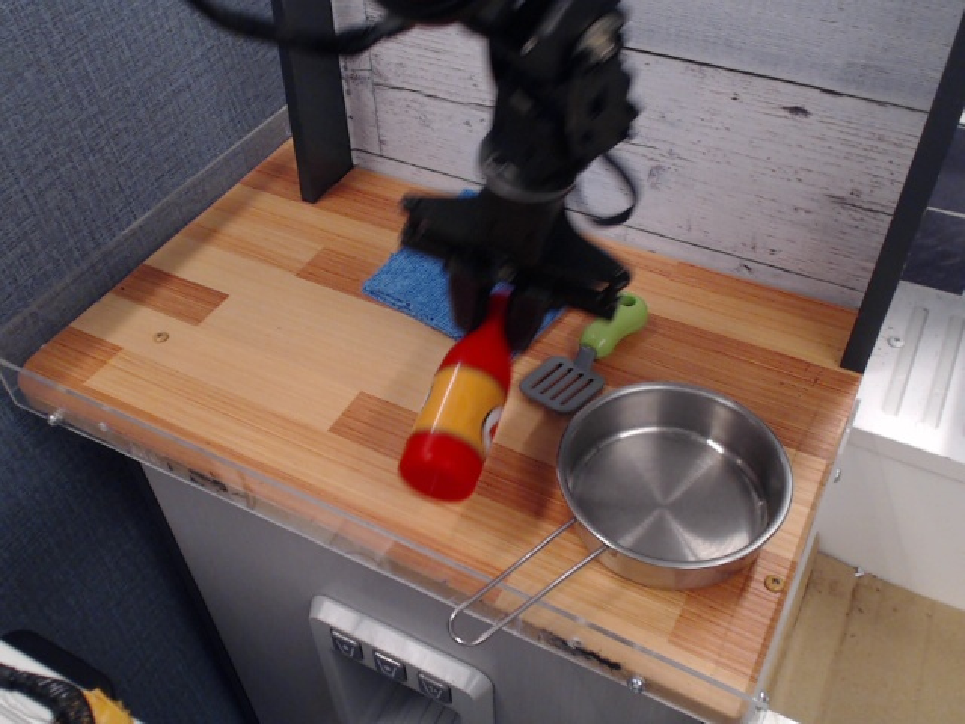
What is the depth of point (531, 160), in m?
0.339
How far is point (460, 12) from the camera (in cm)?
22.5
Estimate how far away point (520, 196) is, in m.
0.346
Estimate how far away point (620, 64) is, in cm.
30.9
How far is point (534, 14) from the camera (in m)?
0.262
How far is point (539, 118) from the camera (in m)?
0.322
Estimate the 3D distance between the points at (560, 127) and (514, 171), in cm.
3.0
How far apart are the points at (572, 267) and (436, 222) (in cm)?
6.1
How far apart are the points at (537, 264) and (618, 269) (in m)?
0.035
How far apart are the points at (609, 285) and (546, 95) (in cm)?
9.6
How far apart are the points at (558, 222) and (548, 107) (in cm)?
8.3
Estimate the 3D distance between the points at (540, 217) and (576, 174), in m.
0.023
